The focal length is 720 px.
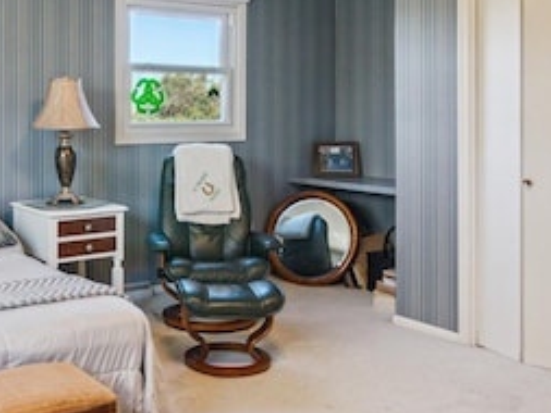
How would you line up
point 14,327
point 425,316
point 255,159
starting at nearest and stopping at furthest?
1. point 14,327
2. point 425,316
3. point 255,159

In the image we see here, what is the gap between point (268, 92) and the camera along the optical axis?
226 inches

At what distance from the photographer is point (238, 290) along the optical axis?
378cm

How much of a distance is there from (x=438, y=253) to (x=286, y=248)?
157 cm

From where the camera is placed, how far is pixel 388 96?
5.90m

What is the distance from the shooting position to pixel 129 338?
2.68m

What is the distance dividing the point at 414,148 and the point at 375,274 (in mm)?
1441

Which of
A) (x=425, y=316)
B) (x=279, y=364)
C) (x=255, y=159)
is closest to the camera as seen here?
(x=279, y=364)

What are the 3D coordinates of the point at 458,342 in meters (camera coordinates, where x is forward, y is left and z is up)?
(4.43, -1.01, -0.75)

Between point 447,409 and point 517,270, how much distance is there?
1.06 m

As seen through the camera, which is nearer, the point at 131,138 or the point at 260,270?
the point at 260,270

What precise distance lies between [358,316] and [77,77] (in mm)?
2403

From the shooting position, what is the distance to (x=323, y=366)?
393 cm

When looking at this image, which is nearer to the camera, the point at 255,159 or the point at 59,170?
the point at 59,170

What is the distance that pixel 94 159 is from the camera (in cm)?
475

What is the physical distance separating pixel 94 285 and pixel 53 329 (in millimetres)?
467

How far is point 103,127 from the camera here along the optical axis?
4768mm

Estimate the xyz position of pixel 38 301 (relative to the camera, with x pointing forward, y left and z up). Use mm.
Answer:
(2706, 908, -362)

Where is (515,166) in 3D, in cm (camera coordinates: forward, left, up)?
(414, -126, 23)

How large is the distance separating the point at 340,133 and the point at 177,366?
9.91 feet

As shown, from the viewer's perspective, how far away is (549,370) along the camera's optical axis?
4.08 meters

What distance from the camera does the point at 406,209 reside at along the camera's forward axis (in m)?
4.64

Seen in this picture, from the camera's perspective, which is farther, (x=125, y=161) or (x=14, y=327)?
(x=125, y=161)
